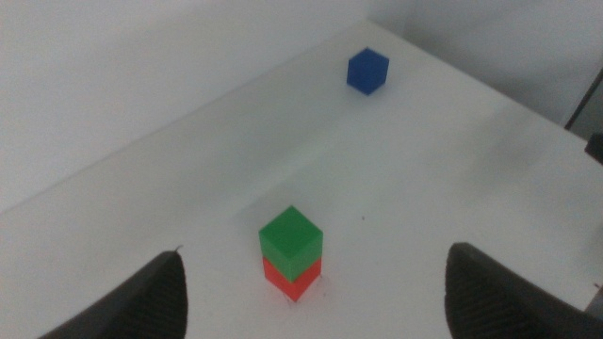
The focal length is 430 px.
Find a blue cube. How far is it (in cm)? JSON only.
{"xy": [367, 65], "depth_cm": 72.7}
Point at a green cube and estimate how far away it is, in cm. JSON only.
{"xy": [289, 235], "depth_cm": 45.9}
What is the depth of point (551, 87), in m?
0.819
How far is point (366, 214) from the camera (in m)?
0.603
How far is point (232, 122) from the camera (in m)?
0.738
